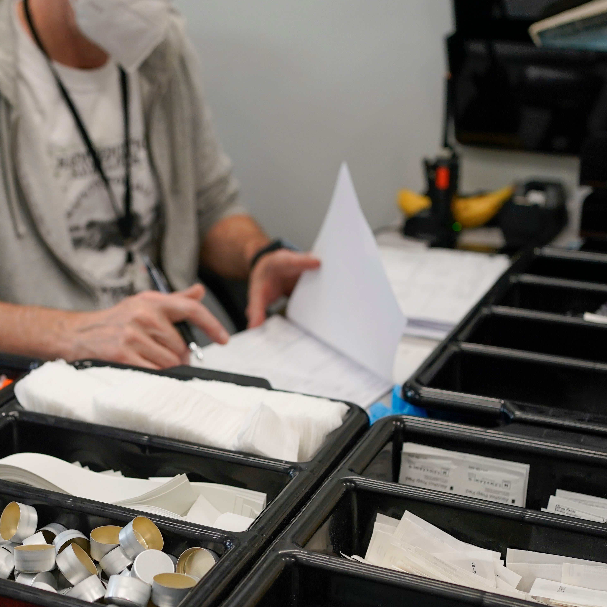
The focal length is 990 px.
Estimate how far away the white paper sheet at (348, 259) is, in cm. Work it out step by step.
Edge pixels: (347, 166), (288, 318)
True span ≈ 22.2 cm
Span in pixels = √((347 - 288)² + (318 - 166)²) = 163 px
Depth = focal length × true span / span in pixels = 990 × 22.2 / 163 = 134.8 cm
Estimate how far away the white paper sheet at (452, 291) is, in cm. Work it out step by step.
Edge pixels: (381, 262), (509, 262)
True span ≈ 21.2 cm
Span in pixels = 509 - 381 = 128 px
Depth = focal length × true span / span in pixels = 990 × 21.2 / 128 = 164.0 cm
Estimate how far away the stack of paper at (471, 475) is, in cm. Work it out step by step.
Edge pixels: (401, 462), (527, 485)
True span ≈ 12.0 cm
Span in pixels = √((527 - 401)² + (485 - 462)²) = 128 px
Depth = focal length × true span / span in pixels = 990 × 12.0 / 128 = 92.8 cm
